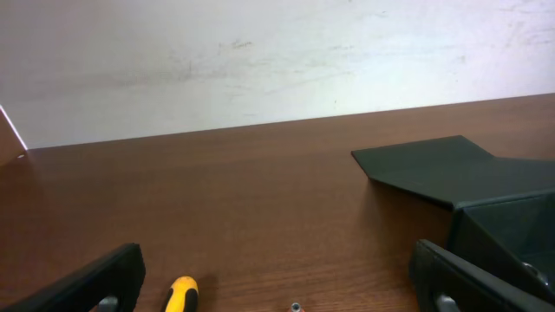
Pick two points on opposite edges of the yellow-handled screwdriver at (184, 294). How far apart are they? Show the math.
Real size ≈ 2.5 cm
Edges: (168, 294), (198, 294)
Size in pixels = 198 - 168 = 30 px
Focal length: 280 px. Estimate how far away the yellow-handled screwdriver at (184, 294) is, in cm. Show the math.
Distance = focal length · real size / size in pixels = 280 · 2.5 / 30 = 23.3 cm
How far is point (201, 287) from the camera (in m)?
0.28
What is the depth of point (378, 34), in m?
0.56
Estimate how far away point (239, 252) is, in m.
0.32
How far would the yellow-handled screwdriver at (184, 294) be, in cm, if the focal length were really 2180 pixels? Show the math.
Distance = focal length · real size / size in pixels = 2180 · 2.5 / 30 = 181.7 cm
